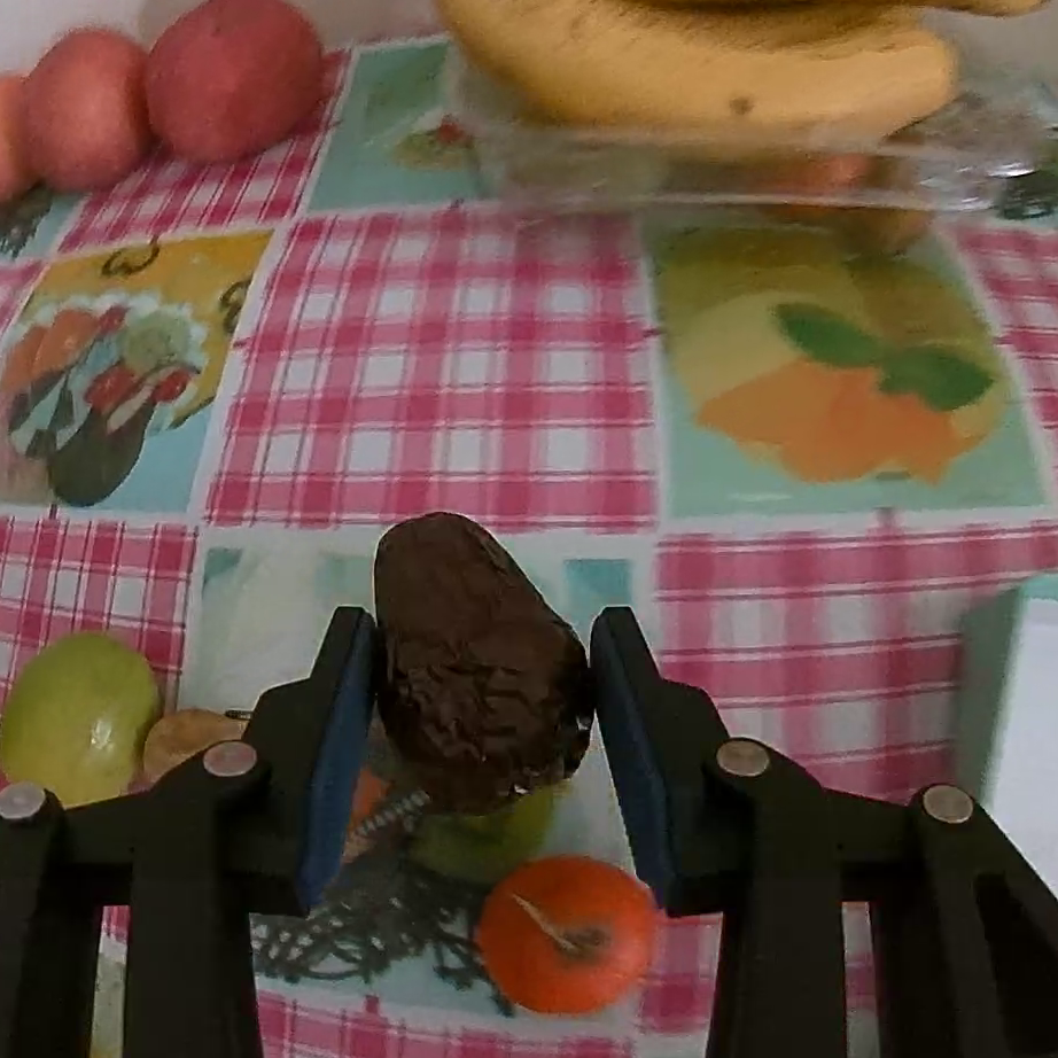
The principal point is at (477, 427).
<question>Report the vector from the camera to the avocado as three numbers in centimeters, with axes x right, y down, z forward.</question>
<answer>(0.0, 3.5, 10.1)</answer>
